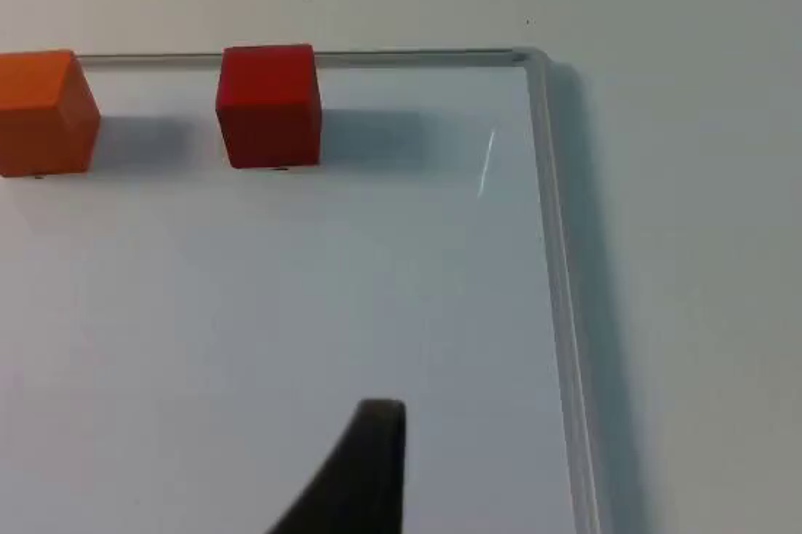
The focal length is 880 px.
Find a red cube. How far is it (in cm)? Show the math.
Pixel: (270, 106)
Edges: (266, 45), (270, 167)
Size in the image = sqrt((270 - 266)^2 + (167 - 45)^2) = 122 px
Physical size ≈ 6.9 cm
Depth = focal length * physical size / size in the image = 880 * 6.9 / 122 = 49.8 cm
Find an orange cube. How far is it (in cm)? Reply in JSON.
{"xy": [35, 112], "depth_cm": 47.4}
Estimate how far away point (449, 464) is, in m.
0.396
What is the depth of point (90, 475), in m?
0.399
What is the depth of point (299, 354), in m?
0.436
